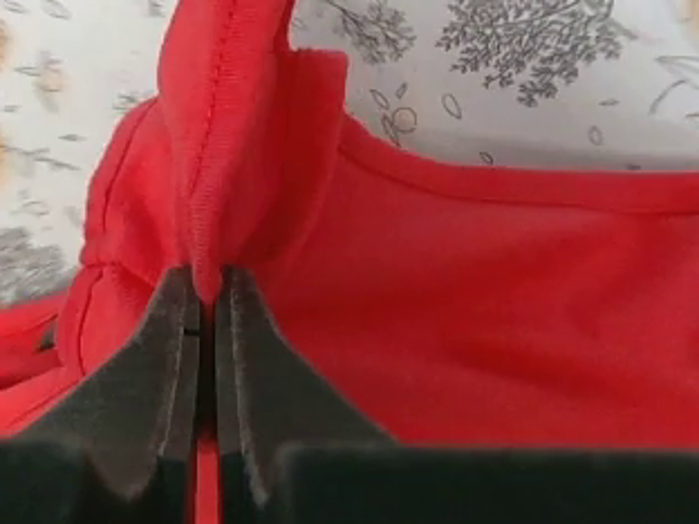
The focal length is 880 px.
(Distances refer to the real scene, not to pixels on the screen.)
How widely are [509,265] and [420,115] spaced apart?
0.167 ft

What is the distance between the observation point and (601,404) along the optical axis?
24.4cm

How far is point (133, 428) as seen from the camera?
3.16 inches

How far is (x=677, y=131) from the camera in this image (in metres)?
0.250

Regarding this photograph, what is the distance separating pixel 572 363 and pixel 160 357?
0.165 metres

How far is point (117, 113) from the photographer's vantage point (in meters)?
0.277

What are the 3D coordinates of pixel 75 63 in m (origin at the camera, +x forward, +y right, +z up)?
(0.277, -0.090, 0.065)

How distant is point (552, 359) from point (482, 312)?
2.1cm

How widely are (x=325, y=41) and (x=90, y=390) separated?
7.48 inches

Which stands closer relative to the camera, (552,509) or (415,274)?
(552,509)

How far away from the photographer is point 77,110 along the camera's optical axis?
27.9cm

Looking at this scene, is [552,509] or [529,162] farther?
[529,162]

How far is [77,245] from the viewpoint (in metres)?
0.288

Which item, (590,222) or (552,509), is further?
(590,222)

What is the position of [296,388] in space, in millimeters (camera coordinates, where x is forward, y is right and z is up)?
(94, -6, -13)

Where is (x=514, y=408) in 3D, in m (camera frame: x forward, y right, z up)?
(0.244, 0.042, -0.038)

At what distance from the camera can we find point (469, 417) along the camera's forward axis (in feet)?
0.795

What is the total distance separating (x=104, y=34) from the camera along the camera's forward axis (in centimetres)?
27.3

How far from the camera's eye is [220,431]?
0.276 feet

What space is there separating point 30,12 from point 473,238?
0.161 meters

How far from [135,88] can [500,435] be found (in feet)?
0.492
